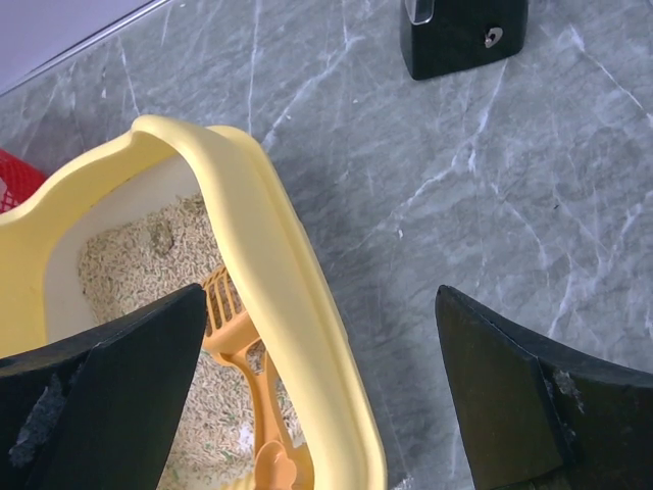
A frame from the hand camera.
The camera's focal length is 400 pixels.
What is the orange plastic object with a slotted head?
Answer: A litter scoop.
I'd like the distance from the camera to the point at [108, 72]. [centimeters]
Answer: I'd say 56.6cm.
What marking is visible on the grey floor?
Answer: The grey floor has a marble-like pattern of pale, irregular veins.
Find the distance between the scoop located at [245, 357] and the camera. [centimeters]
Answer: About 34.1cm.
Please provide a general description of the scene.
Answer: A pale yellow-rimmed litter tray containing granular litter and an orange slotted scoop rests on a grey marbled floor. Two dark gripper fingers extend into the view from the lower part of the image. Part of a black object is visible at the top, and part of a red object is visible at the left edge.
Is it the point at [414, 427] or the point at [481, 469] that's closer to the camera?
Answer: The point at [481, 469] is in front.
